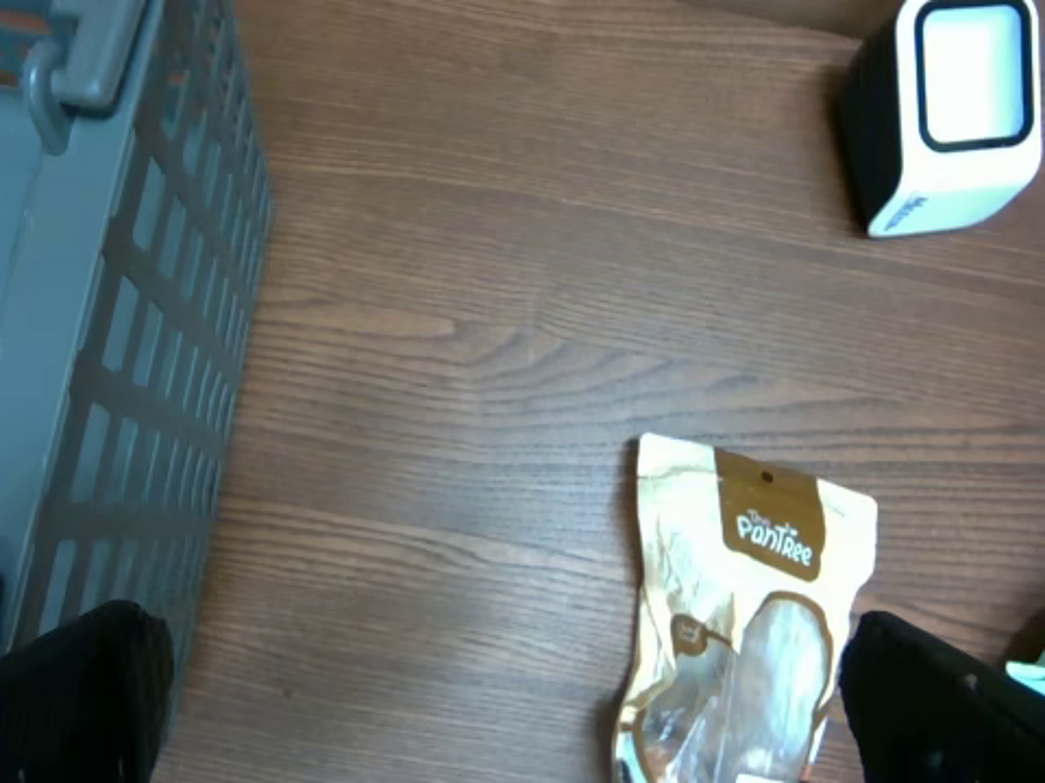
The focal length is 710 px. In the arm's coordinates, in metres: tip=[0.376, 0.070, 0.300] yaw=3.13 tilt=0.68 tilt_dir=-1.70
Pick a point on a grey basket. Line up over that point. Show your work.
Grey basket: pixel (18, 283)
Spot straight below the gripper: (440, 574)
Error right in the picture ≈ -0.101 m
Error up in the picture ≈ 0.068 m
Picture right, in the arm's axes = (cos(yaw), sin(yaw)) = (cos(3.13), sin(3.13)) = (-1.000, 0.012)
Picture up, in the arm's axes = (-sin(yaw), cos(yaw)) = (-0.012, -1.000)
Move = error right × picture right + error up × picture up = -0.101 × (-1.000, 0.012) + 0.068 × (-0.012, -1.000) = (0.100, -0.069) m
Target = tip + move = (0.376, 0.070) + (0.100, -0.069) = (0.476, 0.001) m
Distance to move = √(0.100² + (-0.069)²) = 0.121 m
Lined up before moving (within 0.02 m)? 0.121 ≥ 0.02, so no
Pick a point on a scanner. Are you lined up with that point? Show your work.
Scanner: pixel (954, 98)
Spot straight below the gripper: (440, 574)
Error right in the picture ≈ 0.278 m
Error up in the picture ≈ 0.264 m
Picture right, in the arm's axes = (cos(yaw), sin(yaw)) = (cos(3.13), sin(3.13)) = (-1.000, 0.012)
Picture up, in the arm's axes = (-sin(yaw), cos(yaw)) = (-0.012, -1.000)
Move = error right × picture right + error up × picture up = 0.278 × (-1.000, 0.012) + 0.264 × (-0.012, -1.000) = (-0.281, -0.261) m
Target = tip + move = (0.376, 0.070) + (-0.281, -0.261) = (0.095, -0.191) m
Distance to move = √((-0.281)² + (-0.261)²) = 0.384 m
Lined up (within 0.02 m)? 0.384 ≥ 0.02, so no
